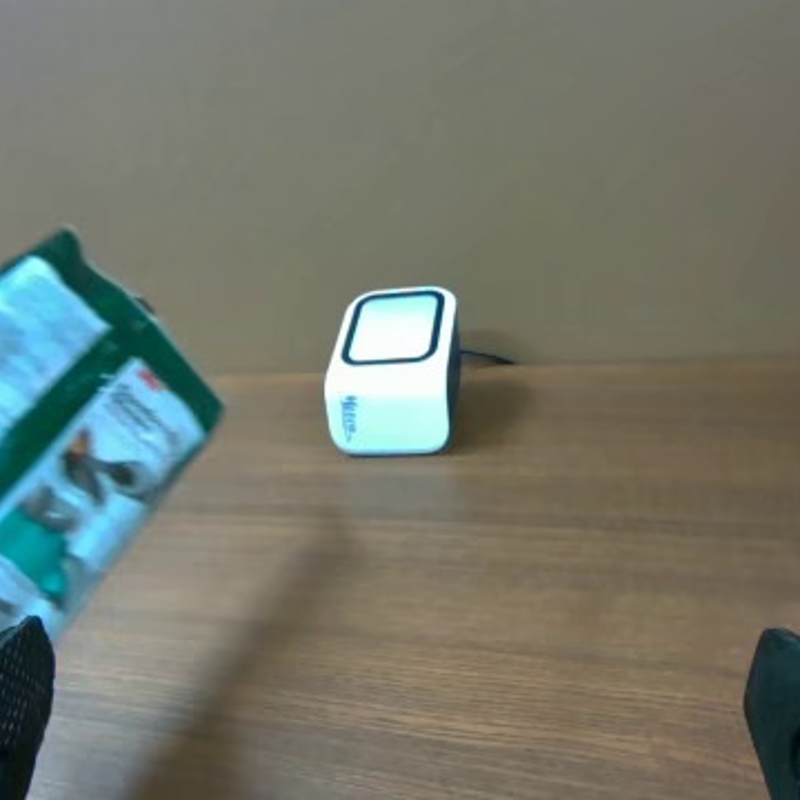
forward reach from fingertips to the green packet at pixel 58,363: 0.213 m
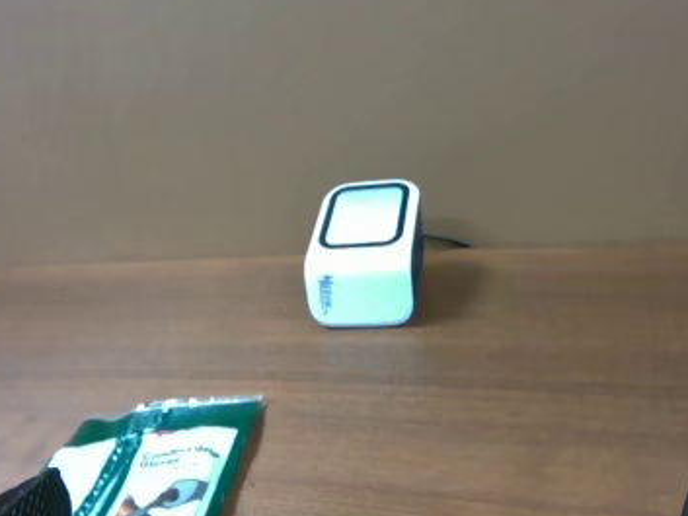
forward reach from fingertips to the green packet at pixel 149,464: 0.222 m
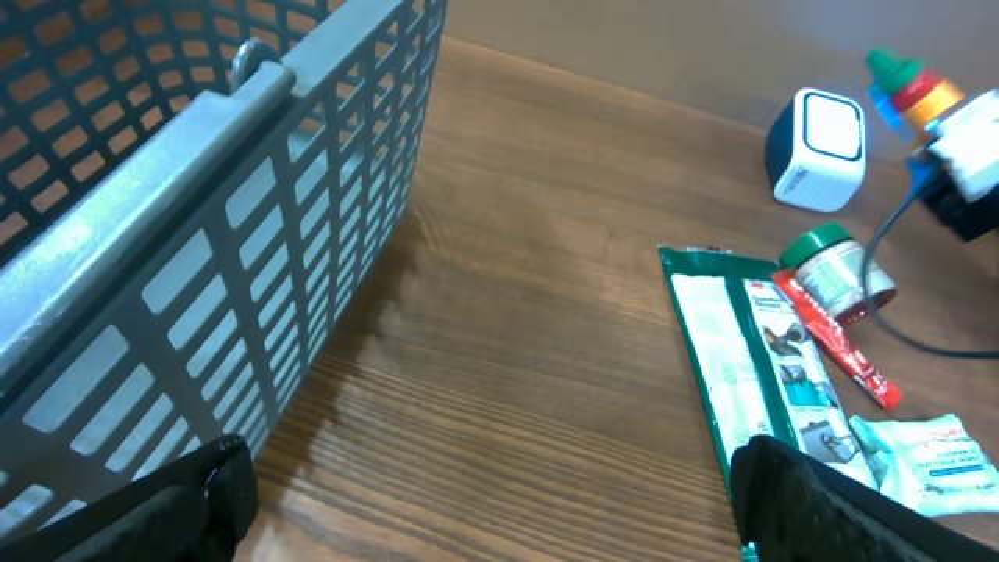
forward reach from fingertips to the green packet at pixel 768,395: 0.269 m
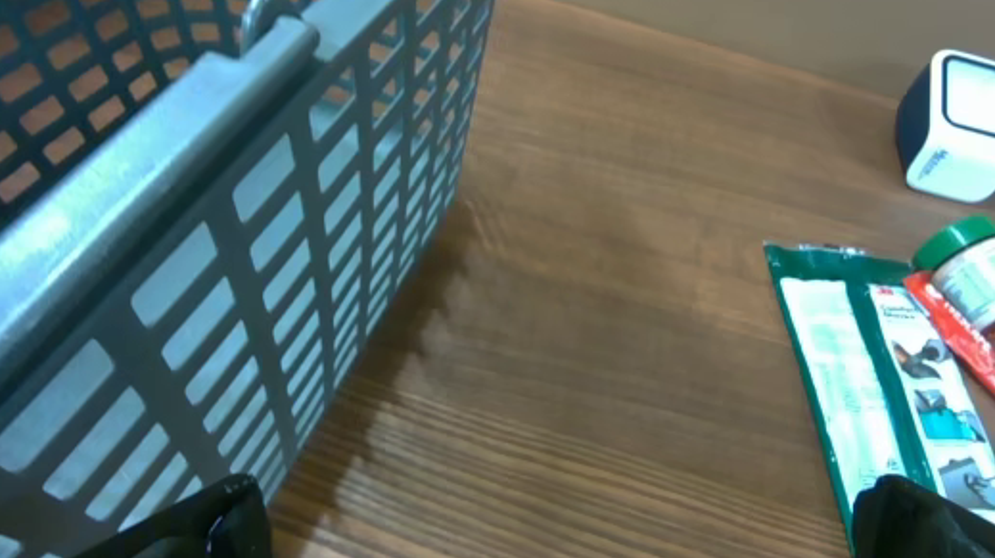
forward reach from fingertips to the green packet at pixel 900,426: 0.269 m
